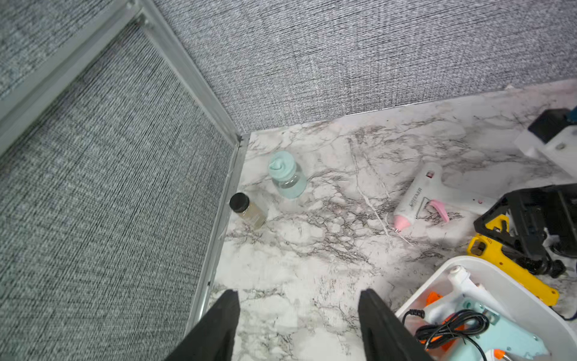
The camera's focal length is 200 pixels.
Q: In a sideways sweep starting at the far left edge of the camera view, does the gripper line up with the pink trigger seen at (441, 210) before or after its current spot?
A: After.
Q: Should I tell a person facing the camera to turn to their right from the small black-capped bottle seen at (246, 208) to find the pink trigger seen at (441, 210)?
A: No.
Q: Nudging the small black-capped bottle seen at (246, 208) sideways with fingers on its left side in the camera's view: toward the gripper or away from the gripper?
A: Toward the gripper.
